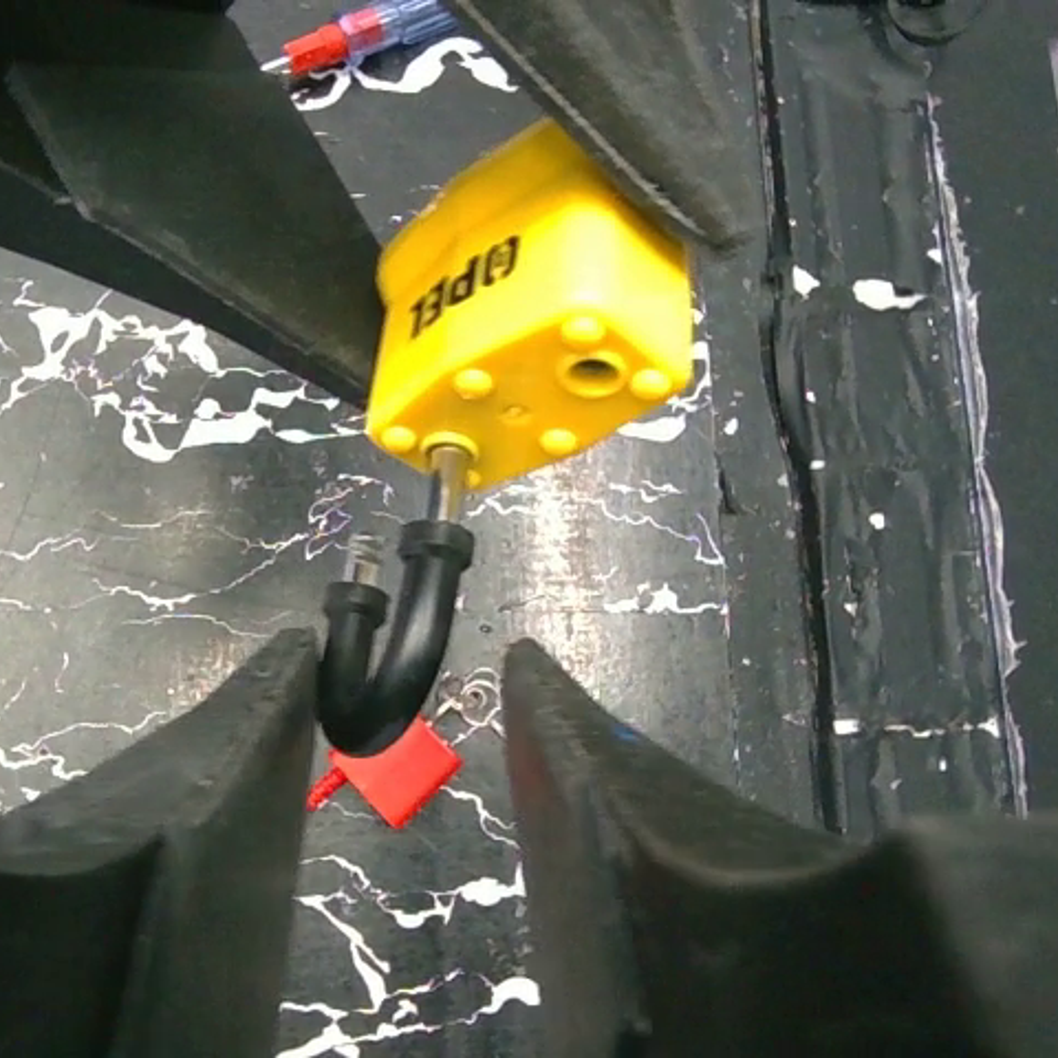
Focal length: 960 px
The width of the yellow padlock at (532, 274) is 4.5 centimetres.
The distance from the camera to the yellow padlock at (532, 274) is 11.4 centimetres.
